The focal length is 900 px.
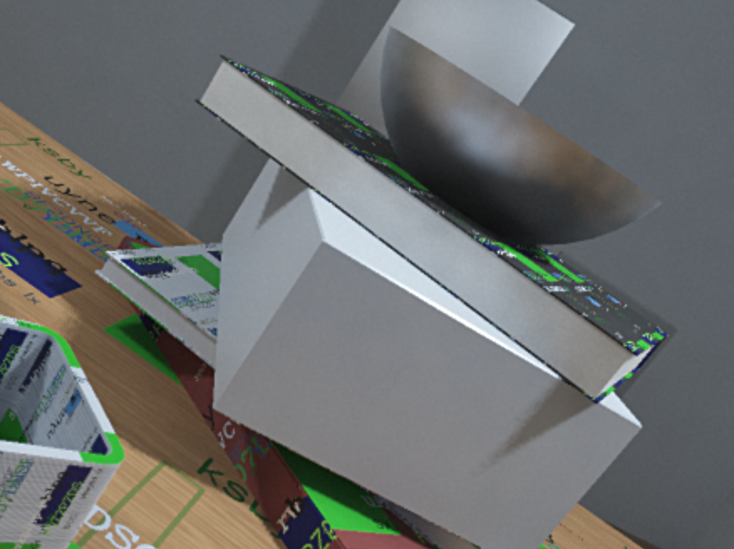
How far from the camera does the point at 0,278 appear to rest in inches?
16.40

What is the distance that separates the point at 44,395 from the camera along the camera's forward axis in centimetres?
28.7

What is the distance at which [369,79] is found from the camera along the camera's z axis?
6.198ft

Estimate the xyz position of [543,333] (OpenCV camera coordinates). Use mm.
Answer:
(70, 24, 368)

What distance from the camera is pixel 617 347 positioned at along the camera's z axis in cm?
35.8

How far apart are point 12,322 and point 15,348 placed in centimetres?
1.0

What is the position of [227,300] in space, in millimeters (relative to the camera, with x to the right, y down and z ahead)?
(-69, 13, 440)

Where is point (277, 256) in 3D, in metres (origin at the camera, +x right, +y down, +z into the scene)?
(-0.039, -0.008, 0.387)

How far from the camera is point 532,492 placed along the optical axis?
380mm

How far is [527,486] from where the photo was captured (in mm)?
378

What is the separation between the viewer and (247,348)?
0.348 m

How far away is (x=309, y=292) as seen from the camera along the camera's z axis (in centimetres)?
33.7

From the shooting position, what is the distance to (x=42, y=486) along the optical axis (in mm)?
236
